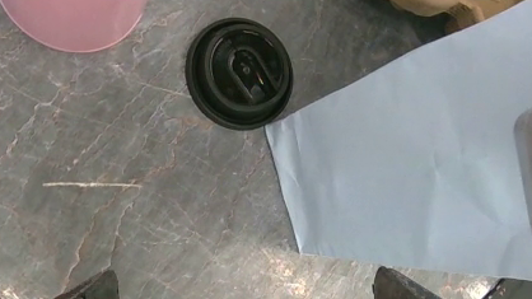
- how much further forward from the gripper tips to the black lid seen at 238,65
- 25.8 centimeters
